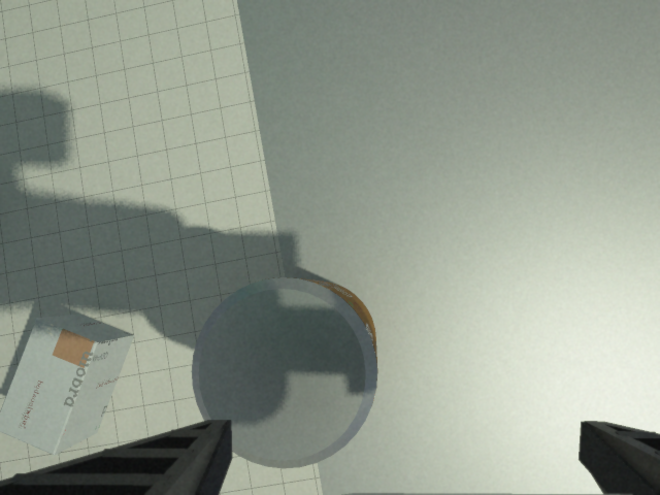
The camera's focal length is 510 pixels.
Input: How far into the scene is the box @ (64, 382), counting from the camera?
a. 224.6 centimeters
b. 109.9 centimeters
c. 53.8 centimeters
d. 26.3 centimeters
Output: d. 26.3 centimeters
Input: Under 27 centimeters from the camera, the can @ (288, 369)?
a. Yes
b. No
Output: a. Yes
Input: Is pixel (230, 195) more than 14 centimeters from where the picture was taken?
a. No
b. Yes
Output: b. Yes
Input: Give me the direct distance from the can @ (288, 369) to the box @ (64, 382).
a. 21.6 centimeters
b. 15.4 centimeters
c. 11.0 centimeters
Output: b. 15.4 centimeters
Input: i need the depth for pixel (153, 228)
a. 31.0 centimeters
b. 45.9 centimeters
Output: a. 31.0 centimeters
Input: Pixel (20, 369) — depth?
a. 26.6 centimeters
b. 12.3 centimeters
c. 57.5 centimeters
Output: a. 26.6 centimeters
